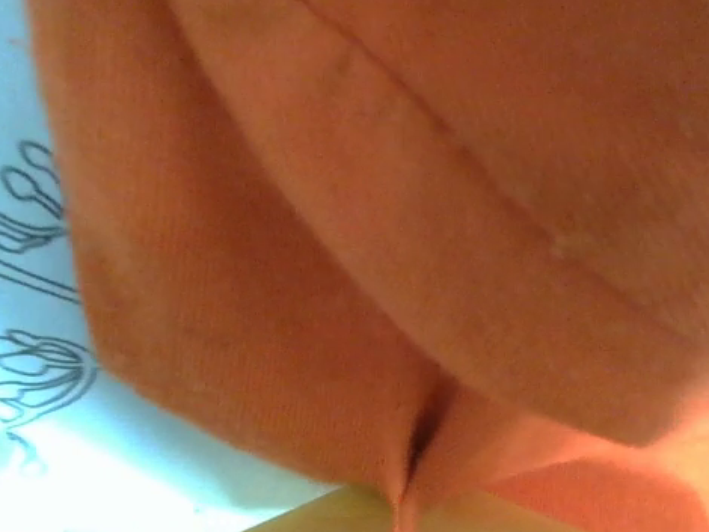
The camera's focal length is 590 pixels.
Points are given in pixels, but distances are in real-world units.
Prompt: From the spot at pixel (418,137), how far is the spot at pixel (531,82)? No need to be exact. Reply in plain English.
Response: In the real scene, the spot at pixel (418,137) and the spot at pixel (531,82) are separated by 13 millimetres, point to point.

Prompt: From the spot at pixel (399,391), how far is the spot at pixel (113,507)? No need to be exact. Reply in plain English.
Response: In the real scene, the spot at pixel (399,391) and the spot at pixel (113,507) are separated by 43 millimetres, point to point.

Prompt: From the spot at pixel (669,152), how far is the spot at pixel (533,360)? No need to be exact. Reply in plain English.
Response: In the real scene, the spot at pixel (669,152) and the spot at pixel (533,360) are separated by 30 millimetres, point to point.

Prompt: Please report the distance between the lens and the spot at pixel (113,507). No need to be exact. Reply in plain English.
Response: From where the picture was taken, the spot at pixel (113,507) is about 82 millimetres away.

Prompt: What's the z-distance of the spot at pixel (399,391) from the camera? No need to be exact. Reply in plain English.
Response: The spot at pixel (399,391) is at a depth of 79 millimetres.

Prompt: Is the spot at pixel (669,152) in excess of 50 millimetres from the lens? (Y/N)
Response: Y

